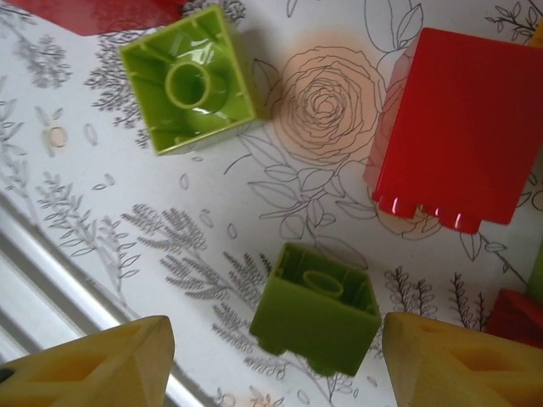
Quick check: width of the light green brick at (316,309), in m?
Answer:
0.030 meters
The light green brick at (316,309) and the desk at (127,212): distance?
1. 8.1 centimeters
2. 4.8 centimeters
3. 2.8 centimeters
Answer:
1. 8.1 centimeters
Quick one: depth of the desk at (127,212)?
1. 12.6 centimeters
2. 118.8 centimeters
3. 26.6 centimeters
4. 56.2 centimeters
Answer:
1. 12.6 centimeters
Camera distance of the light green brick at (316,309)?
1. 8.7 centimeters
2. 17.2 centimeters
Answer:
1. 8.7 centimeters
